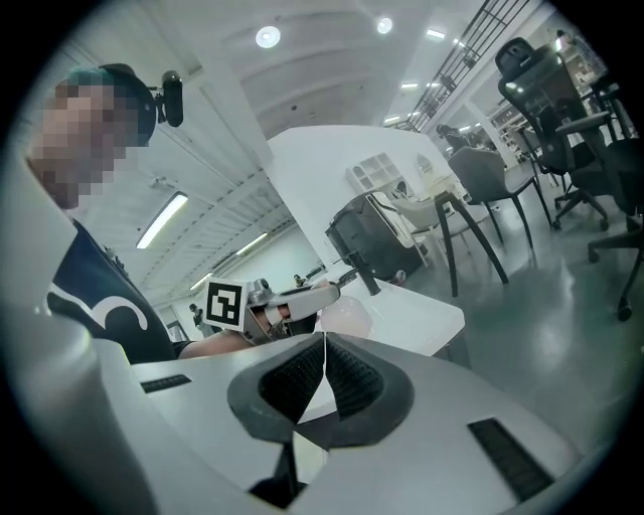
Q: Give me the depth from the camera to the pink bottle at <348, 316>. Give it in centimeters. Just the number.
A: 21.4
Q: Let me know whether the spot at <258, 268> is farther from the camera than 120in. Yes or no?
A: Yes
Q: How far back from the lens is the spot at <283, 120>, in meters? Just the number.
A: 3.571
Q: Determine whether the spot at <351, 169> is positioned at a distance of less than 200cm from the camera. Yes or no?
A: No
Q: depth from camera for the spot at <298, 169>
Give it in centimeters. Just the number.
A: 273.5
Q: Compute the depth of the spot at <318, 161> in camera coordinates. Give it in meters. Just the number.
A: 2.781
